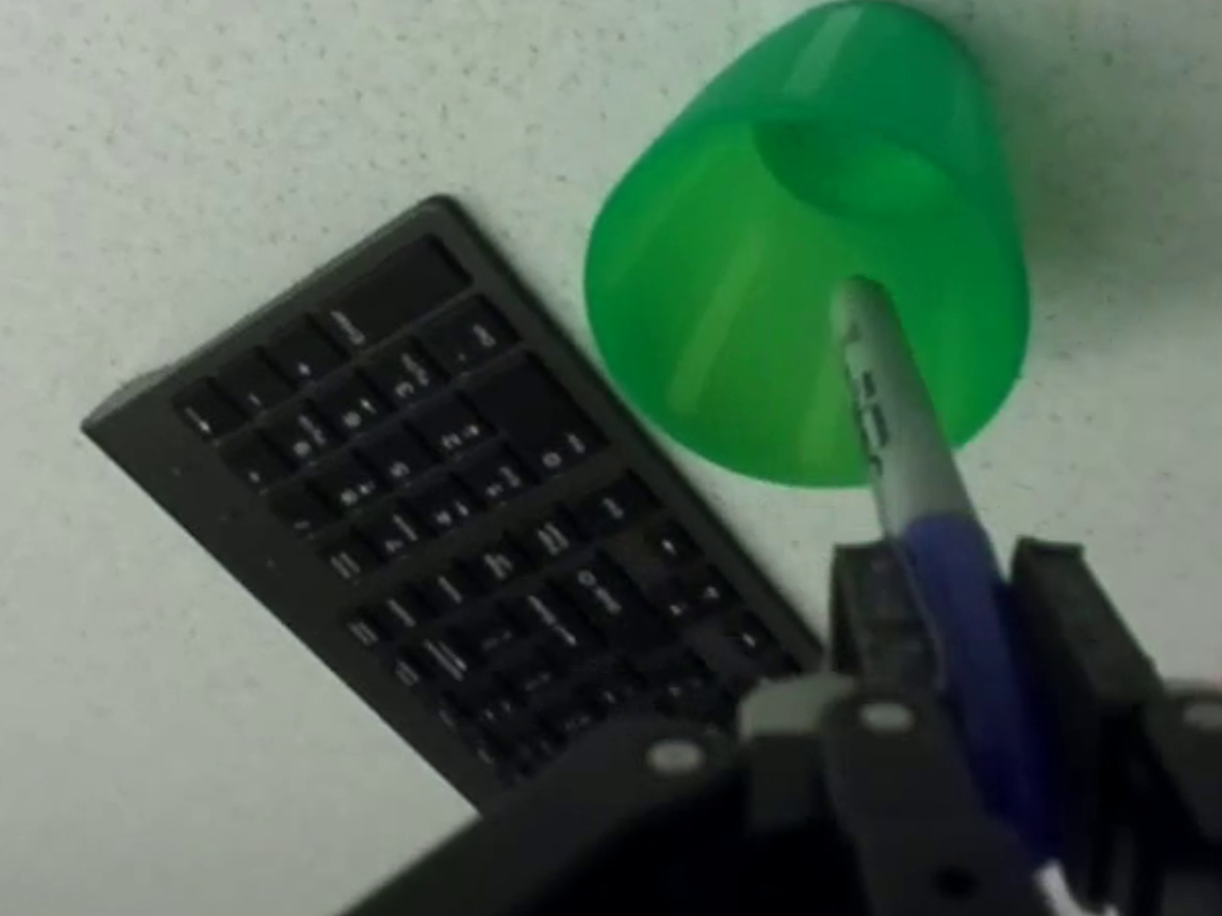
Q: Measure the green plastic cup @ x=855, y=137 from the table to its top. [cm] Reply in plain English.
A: It stands 8.0 cm high.
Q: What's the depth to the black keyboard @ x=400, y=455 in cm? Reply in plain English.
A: Somewhere near 40.7 cm.
